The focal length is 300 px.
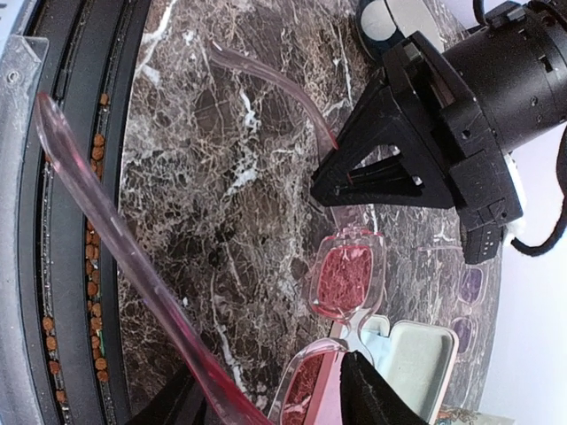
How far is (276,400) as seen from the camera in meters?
0.210

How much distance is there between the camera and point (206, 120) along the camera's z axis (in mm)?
190

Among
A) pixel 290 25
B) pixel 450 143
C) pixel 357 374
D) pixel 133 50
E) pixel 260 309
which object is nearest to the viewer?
pixel 357 374

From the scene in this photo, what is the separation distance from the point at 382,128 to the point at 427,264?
0.274 metres

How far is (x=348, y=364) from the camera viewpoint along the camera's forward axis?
0.293 ft

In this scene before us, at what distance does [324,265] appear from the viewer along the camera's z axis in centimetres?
24.0

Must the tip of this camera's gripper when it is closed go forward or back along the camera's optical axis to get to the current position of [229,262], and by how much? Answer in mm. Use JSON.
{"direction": "forward", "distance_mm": 102}

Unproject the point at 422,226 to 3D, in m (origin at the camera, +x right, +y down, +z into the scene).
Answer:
(0.172, 0.015, 0.327)

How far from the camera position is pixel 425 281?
331 millimetres

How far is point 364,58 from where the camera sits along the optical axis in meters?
0.286

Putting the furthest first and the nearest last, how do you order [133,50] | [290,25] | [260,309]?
[290,25] > [260,309] > [133,50]

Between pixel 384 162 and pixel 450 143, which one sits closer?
pixel 450 143

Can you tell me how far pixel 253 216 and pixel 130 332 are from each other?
11.1 centimetres

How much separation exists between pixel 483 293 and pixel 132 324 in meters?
0.565

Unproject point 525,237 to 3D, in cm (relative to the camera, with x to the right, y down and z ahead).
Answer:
(55.5, 5.4, 51.4)

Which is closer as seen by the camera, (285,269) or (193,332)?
(193,332)

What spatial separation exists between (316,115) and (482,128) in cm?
17.4

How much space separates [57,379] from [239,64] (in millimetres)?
246

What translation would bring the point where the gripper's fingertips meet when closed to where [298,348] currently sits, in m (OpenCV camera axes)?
(0.018, 0.054, 0.129)

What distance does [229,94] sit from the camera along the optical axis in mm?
199

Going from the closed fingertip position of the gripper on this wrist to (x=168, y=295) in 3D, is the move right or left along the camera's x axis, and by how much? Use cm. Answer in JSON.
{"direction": "left", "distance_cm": 6.5}

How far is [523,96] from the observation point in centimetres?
8.5

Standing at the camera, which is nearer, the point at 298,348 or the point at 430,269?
the point at 298,348

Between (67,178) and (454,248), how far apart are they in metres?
0.448

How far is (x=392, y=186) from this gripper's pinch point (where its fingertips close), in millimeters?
106

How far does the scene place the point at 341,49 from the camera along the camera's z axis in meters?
0.266

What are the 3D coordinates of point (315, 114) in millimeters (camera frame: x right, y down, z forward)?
(33, -81, 241)
